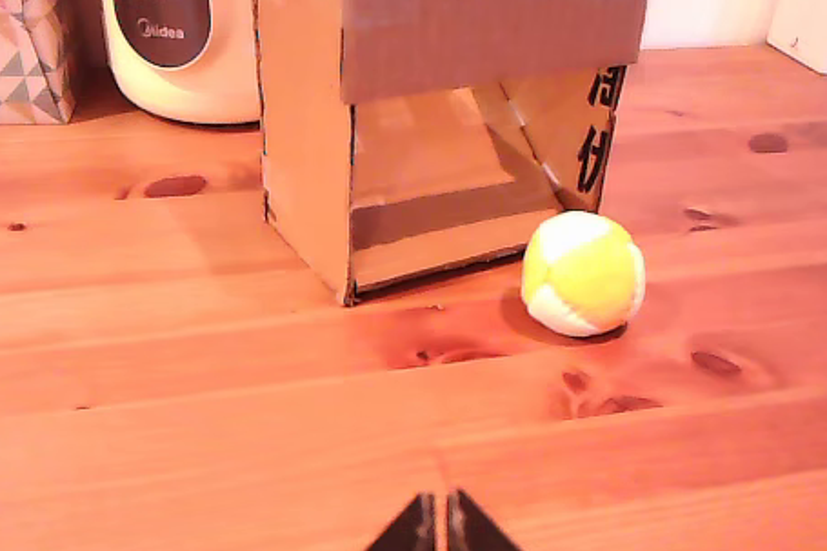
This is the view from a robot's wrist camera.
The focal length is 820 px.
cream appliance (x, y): x=175, y=2
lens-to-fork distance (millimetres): not found
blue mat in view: no
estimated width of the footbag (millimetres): 55
